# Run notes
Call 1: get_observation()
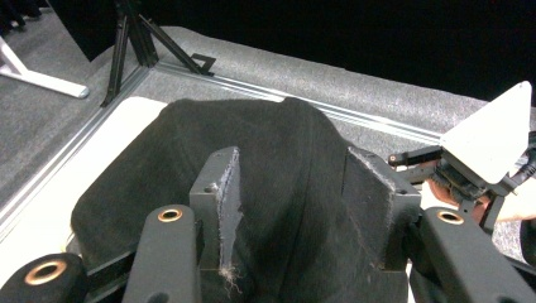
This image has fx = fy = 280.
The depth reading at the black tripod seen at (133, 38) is 1.32 m.
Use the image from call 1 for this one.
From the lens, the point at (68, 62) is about 1.46 m away.
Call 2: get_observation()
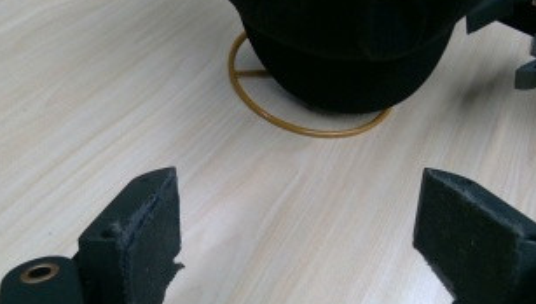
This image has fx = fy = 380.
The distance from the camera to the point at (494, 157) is 0.33 m.
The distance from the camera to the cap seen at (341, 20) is 0.21 m.
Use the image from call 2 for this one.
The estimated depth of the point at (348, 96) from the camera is 0.30 m.
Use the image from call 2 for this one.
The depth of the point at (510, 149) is 0.34 m.
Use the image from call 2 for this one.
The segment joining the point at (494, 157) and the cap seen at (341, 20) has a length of 0.21 m.
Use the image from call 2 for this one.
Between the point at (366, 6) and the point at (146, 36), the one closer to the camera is the point at (366, 6).
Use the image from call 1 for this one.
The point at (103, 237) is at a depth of 0.14 m.
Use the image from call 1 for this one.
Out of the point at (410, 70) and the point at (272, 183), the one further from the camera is the point at (410, 70).
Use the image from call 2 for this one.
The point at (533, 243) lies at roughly 0.07 m from the camera.
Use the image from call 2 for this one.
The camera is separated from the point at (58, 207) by 0.25 m.
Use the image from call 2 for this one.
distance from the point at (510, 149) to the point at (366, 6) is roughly 0.23 m
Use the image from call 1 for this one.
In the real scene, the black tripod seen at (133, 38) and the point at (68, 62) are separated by 0.45 m, point to point.
